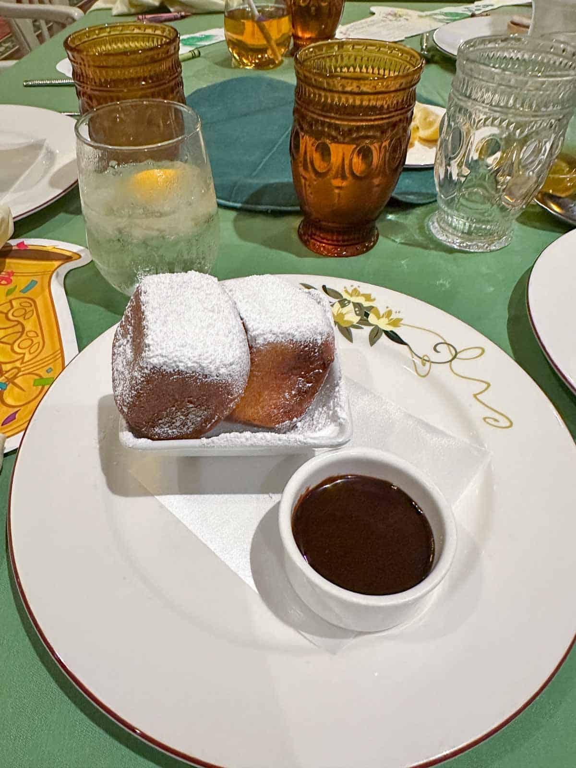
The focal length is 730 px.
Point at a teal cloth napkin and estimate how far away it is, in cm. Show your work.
Position in the image: (264, 146)
Edge pixels: (186, 100), (430, 201)
Span in the image = √((430 − 186)² + (201 − 100)²) = 264 px
Real span ≈ 19.6 cm
Distance from the camera = focal length × real span ÷ span in the image = 730 × 19.6 ÷ 264 = 54.2 cm
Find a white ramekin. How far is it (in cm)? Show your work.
Position in the image: (340, 597)
Edge pixels: (365, 630), (368, 449)
Span in the image = √((368 − 365)² + (630 − 449)²) = 181 px
Real span ≈ 7.0 cm
Distance from the camera = focal length × real span ÷ span in the image = 730 × 7.0 ÷ 181 = 28.2 cm
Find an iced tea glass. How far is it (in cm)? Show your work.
Position in the image: (350, 138)
Edge pixels: (332, 255), (366, 40)
Span in the image = √((366 − 332)² + (255 − 40)²) = 218 px
Real span ≈ 12.5 cm
Distance from the camera = focal length × real span ÷ span in the image = 730 × 12.5 ÷ 218 = 41.9 cm
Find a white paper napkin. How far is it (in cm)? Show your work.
Position in the image: (262, 482)
Edge pixels: (191, 531), (480, 448)
Span in the image = √((480 − 191)² + (531 − 448)²) = 301 px
Real span ≈ 13.3 cm
Distance from the camera = focal length × real span ÷ span in the image = 730 × 13.3 ÷ 301 = 32.3 cm
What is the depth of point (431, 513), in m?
0.294
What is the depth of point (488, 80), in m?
0.401
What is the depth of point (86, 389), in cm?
34.8
